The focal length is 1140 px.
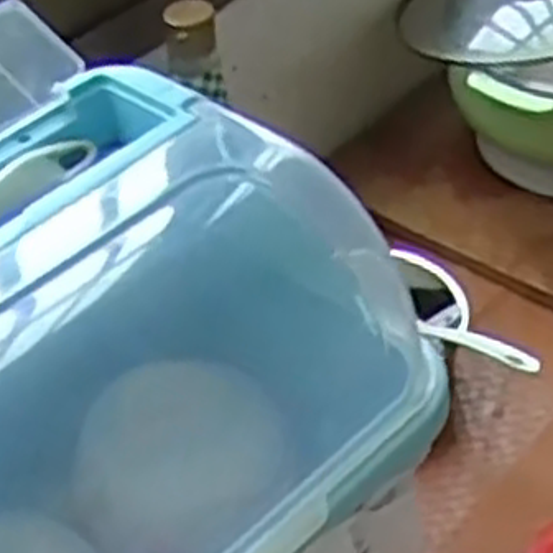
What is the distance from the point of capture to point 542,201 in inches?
37.75

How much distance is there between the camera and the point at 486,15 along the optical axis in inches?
37.02

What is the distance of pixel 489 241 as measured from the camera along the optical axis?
0.92 m

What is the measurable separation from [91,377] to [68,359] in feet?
0.06

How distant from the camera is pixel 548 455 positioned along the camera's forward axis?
801 mm

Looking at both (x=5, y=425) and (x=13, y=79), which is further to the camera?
(x=5, y=425)

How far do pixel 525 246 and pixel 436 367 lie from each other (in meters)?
0.34

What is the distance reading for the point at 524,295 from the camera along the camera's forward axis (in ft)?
2.98

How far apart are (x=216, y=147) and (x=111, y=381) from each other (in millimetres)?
184

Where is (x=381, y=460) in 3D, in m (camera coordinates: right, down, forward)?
(0.052, 0.093, 0.580)

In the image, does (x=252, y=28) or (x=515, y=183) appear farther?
(x=515, y=183)

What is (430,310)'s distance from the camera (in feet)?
2.72

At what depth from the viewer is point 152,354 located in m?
0.72

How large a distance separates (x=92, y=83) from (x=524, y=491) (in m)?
0.40

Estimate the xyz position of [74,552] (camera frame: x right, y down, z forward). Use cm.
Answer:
(-11.7, 16.0, 65.6)

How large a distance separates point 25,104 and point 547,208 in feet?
1.59

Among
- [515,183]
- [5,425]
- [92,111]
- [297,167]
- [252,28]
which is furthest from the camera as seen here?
[515,183]

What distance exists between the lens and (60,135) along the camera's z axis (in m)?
0.66

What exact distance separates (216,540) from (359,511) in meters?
0.14

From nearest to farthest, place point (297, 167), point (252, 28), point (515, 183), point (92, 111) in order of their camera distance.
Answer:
point (297, 167)
point (92, 111)
point (252, 28)
point (515, 183)

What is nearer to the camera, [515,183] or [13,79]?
[13,79]

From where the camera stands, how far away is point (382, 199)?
943mm

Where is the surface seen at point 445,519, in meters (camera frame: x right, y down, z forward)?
(0.108, 0.156, 0.742)
